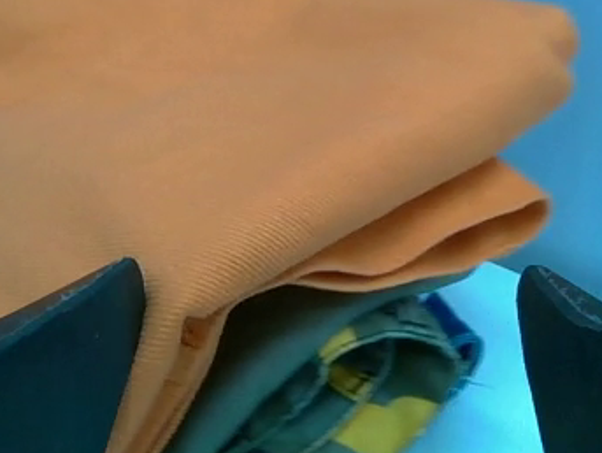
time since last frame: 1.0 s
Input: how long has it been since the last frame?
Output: it's been 1.0 s since the last frame.
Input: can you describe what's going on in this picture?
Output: a close-up view shows some cloth items piled on a bright blue surface, with a big orange one on top. under it there's a dark greenish layer and a patterned piece with yellow patches. dark gripper fingers show at the left and right edges.
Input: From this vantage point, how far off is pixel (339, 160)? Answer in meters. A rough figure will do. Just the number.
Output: 0.16
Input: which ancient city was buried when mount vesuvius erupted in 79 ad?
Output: pompeii
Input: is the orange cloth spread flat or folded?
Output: folded
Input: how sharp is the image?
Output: pretty soft and blurry
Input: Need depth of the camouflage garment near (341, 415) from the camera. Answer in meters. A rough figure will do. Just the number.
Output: 0.21
